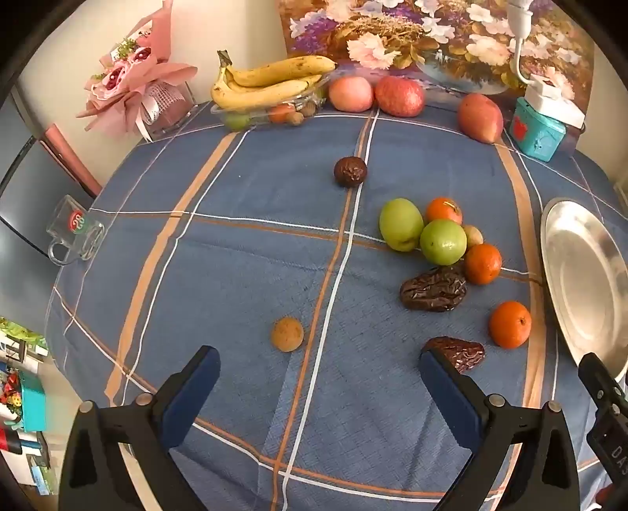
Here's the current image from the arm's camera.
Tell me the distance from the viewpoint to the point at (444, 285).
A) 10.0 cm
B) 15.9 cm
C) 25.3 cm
B
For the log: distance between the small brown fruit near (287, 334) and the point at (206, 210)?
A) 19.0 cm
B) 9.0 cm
A
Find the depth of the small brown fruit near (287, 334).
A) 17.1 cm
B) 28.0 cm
A
